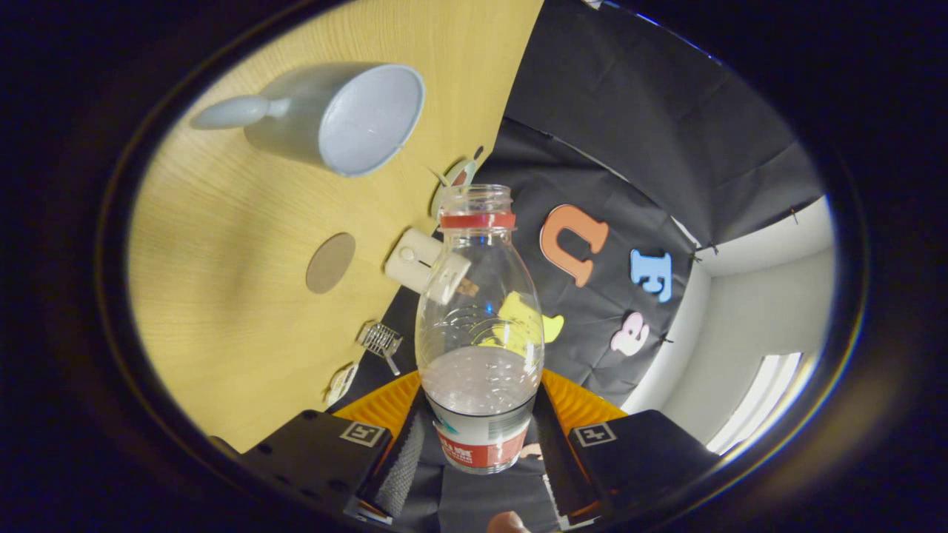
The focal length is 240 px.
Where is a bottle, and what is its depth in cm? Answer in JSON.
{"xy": [478, 324], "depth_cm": 9.7}
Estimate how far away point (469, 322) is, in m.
0.097
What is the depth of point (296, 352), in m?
0.319
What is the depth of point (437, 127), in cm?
37.8
